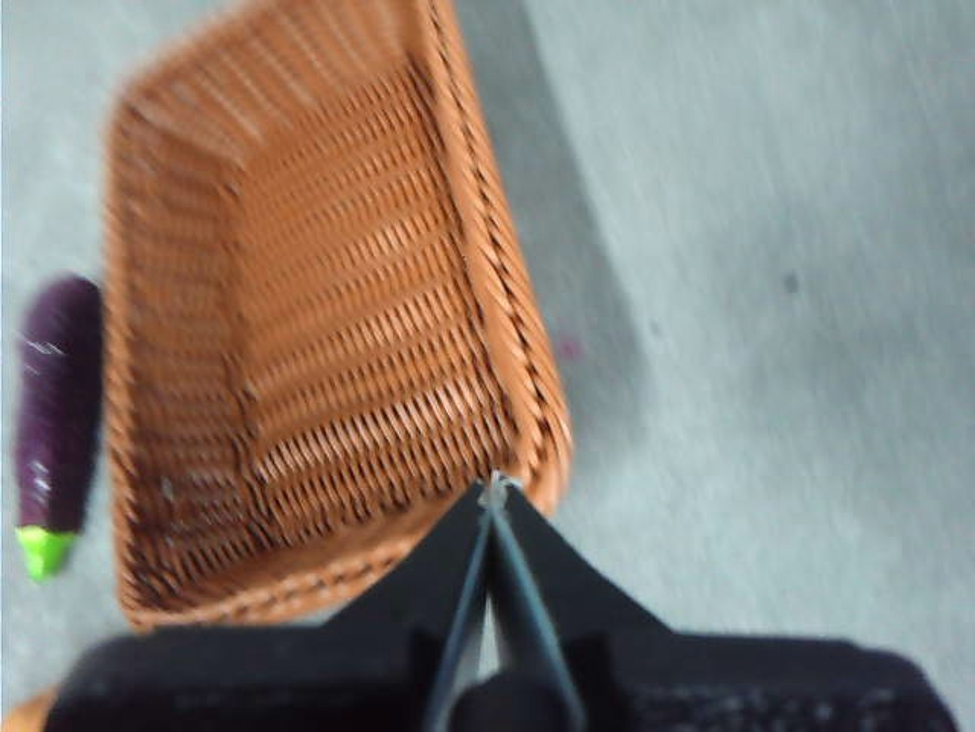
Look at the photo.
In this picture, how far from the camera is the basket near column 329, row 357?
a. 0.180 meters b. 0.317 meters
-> b
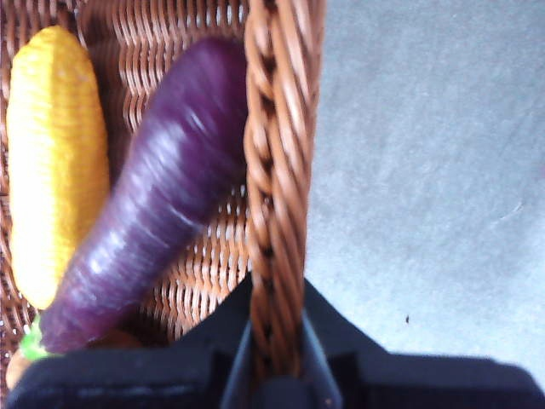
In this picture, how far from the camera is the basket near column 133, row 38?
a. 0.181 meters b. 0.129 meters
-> a
